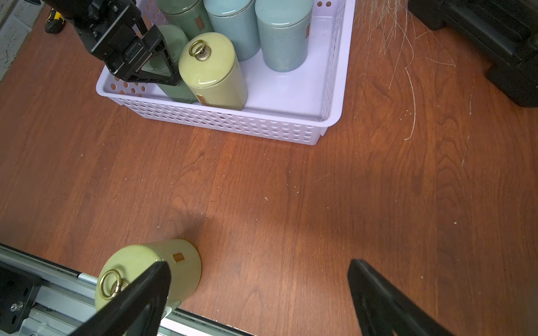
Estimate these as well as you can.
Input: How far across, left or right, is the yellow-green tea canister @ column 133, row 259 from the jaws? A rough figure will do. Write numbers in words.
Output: Left by thirteen centimetres.
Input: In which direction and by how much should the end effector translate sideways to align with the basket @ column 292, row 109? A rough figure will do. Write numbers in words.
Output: Right by five centimetres.
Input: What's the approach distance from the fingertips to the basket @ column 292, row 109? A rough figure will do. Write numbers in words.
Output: Twenty-five centimetres.
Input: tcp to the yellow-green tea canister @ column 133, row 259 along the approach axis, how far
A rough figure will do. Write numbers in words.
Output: Seven centimetres.
